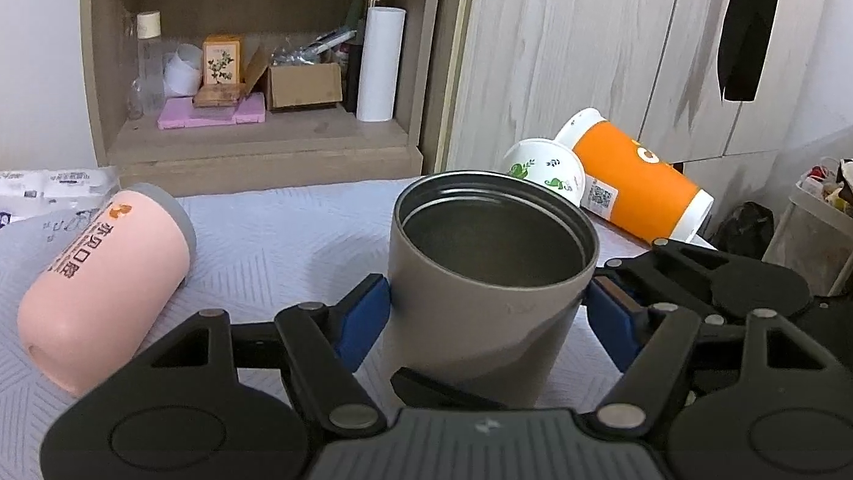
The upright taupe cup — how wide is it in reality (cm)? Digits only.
6
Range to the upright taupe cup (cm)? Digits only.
12
